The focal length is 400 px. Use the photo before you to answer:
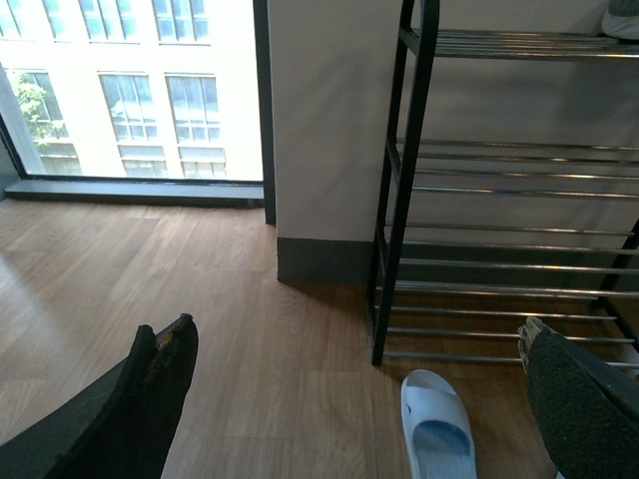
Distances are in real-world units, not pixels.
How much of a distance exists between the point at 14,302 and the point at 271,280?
54.9 cm

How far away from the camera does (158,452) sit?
0.081 m

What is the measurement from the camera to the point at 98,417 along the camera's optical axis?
64 millimetres

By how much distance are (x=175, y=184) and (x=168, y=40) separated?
43.4cm

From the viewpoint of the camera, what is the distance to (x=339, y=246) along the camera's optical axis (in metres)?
0.847

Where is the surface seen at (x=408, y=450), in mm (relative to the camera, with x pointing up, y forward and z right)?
(-302, 581, 132)

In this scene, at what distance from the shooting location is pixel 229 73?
45.95 inches

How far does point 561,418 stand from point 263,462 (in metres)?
0.578

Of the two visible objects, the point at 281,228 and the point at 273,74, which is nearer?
the point at 273,74

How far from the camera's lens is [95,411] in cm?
6.5

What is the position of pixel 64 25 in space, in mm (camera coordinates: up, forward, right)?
(619, 1111, -716)

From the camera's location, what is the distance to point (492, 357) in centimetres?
70.3

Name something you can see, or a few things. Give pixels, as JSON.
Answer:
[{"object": "floor-to-ceiling window", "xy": [129, 90]}]

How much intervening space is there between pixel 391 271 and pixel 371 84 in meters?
0.292

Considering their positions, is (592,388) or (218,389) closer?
(592,388)

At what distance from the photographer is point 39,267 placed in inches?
37.54

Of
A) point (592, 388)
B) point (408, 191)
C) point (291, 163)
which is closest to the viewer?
point (592, 388)

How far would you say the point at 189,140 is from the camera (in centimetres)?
128.4
